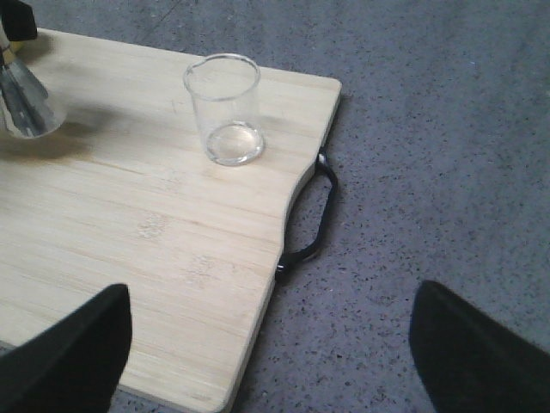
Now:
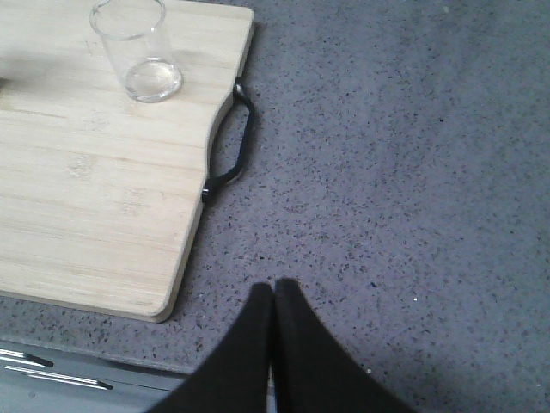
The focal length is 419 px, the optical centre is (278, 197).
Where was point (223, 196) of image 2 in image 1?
[298, 275]
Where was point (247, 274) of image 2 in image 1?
[320, 374]
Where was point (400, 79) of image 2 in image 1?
[502, 163]
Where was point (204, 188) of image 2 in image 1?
[278, 263]
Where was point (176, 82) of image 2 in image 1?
[258, 147]
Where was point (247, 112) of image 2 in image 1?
[328, 184]
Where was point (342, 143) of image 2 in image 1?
[436, 228]
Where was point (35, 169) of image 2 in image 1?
[105, 224]
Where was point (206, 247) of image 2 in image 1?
[275, 334]
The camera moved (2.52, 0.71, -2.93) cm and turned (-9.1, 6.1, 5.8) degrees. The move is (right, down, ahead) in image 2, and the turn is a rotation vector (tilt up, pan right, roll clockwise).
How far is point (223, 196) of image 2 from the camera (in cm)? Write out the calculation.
Match in image 1: (298, 275)
Lens distortion: small
Corrected for the turn = (298, 275) rotated by (9.1, -6.1, -5.8) degrees = (258, 207)
Shift in x = 258 − 223 = 35 px
Pixels from centre = 258 − 278 = -20 px
Depth = (focal length × move right − pixels from centre × move ahead) ÷ shift = (419 × 2.52 − (-20) × (-2.93)) ÷ 35 = (1055.88 − 58.6) ÷ 35 = 997.28 ÷ 35 = 28.5 cm
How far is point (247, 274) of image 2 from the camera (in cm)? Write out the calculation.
Match in image 1: (320, 374)
Lens distortion: small
Corrected for the turn = (320, 374) rotated by (9.1, -6.1, -5.8) degrees = (288, 297)
Shift in x = 288 − 247 = 41 px
Pixels from centre = 288 − 278 = 10 px
Depth = (focal length × move right − pixels from centre × move ahead) ÷ shift = (419 × 2.52 − 10 × (-2.93)) ÷ 41 = (1055.88 − (-29.3)) ÷ 41 = 1085.18 ÷ 41 = 26.5 cm
